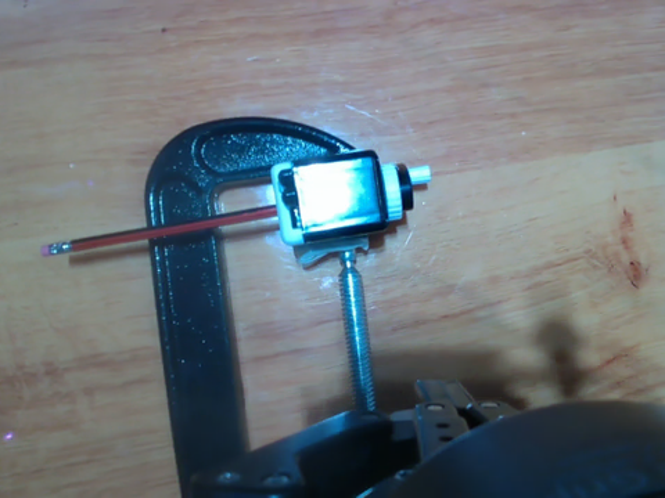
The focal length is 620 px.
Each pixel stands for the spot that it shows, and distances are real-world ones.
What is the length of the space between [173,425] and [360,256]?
162 millimetres

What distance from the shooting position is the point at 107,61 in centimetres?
41.6

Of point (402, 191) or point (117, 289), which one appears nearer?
point (402, 191)

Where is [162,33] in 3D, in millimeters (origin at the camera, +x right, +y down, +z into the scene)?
(-112, -142, 416)

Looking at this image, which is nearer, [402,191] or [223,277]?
[402,191]

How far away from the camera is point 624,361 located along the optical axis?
16.13 inches

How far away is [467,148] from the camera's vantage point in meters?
0.412

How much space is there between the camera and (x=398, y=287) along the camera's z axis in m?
0.411

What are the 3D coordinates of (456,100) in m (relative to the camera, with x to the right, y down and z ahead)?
(0.081, -0.098, 0.413)

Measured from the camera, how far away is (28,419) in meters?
0.413

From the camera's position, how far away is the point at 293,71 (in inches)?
16.30

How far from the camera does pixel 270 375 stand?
1.347ft

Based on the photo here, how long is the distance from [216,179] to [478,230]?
0.173m

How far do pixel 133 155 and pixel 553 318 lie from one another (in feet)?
0.970

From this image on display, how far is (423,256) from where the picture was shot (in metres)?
0.411

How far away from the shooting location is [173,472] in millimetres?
411

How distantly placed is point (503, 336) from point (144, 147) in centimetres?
26.7

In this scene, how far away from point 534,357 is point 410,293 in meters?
0.090

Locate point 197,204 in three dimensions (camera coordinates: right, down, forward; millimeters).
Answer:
(-86, -29, 400)

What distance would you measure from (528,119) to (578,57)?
5.2cm
